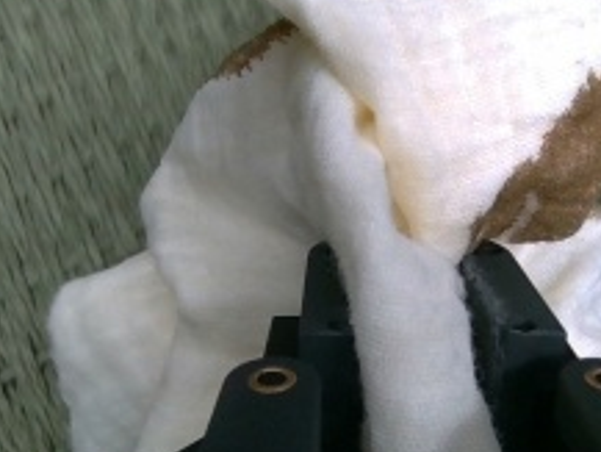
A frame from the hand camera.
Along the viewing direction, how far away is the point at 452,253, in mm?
It's 88 millimeters away.
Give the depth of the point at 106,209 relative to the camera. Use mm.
183 millimeters from the camera.
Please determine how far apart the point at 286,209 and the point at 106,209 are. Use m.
About 0.091 meters.
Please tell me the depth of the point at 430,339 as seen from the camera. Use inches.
Somewhere near 3.1 inches.
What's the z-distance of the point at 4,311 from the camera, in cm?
Maybe 17.3 centimeters.
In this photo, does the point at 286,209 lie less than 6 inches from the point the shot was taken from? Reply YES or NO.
YES
